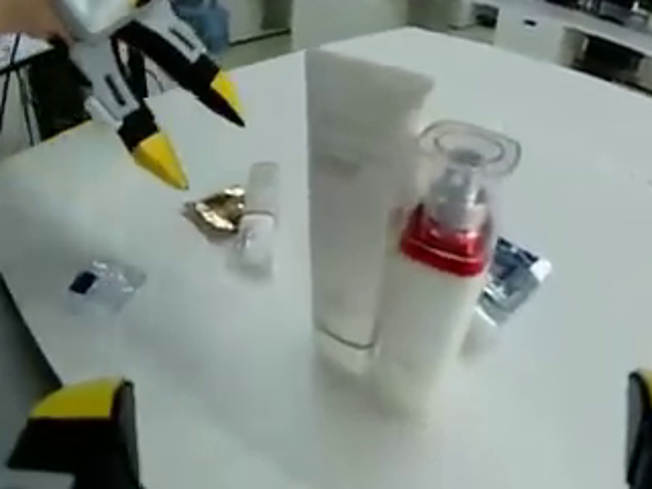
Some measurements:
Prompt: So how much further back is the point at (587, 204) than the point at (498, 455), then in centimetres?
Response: 20.0cm

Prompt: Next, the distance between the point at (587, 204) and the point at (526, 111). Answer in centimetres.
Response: 27.8cm

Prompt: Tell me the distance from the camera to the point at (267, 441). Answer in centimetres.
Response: 22.3cm

